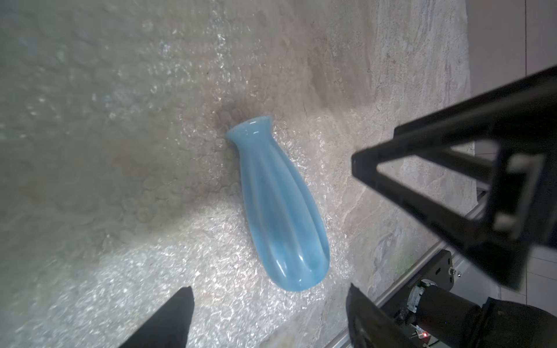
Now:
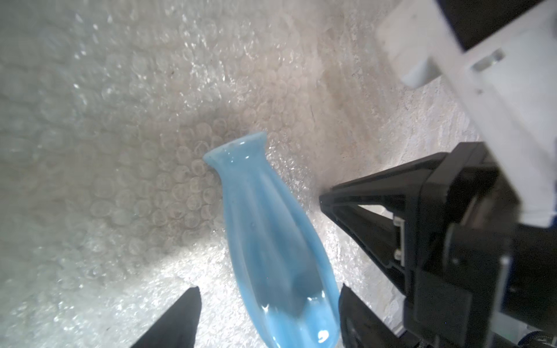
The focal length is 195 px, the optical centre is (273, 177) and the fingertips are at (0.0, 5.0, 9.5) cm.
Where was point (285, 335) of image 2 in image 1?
[287, 264]
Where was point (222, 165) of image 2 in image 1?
[241, 137]
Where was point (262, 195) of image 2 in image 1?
[271, 161]
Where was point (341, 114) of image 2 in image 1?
[326, 111]
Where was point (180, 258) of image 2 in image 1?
[205, 214]
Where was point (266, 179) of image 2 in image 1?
[274, 150]
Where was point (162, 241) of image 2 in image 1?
[193, 199]
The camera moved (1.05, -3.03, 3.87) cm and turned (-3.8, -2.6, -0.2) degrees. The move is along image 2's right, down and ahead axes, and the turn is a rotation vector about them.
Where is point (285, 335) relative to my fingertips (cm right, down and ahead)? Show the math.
Same point in image 1: (287, 264)
Lens distortion: small
With the camera's turn undone = (287, 264) rotated by (3.8, 2.6, 0.2) degrees = (295, 249)
Parallax in y = 249 - 335 = -86 px
Pixels from centre = 249 - 177 = 72 px
Depth = (focal length · move down - pixels from centre · move ahead) / parallax = (195 · (-3.03) - 72 · 3.87) / (-86) = (-590.85 - 278.64) / (-86) = -869.49 / (-86) = 10.1 cm
Right of the camera ≈ 0.6 cm
Down from the camera ≈ 7.7 cm
From the fingertips = (right, down, depth) - fingertips = (0.6, 7.7, 10.1) - (0.0, 5.0, 9.5) = (0.6, 2.7, 0.6) cm
Between the fingers? no
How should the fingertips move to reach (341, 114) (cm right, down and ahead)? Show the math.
Same point in image 1: (326, 111)
Lens distortion: small, but non-square pixels can throw off triangulation
Depth by eye ≈ 15.8 cm
Right of the camera ≈ 5.5 cm
Down from the camera ≈ -4.8 cm
From the fingertips = (right, down, depth) - fingertips = (5.5, -4.8, 15.8) - (0.0, 5.0, 9.5) = (5.5, -9.8, 6.3) cm
Between the fingers? no
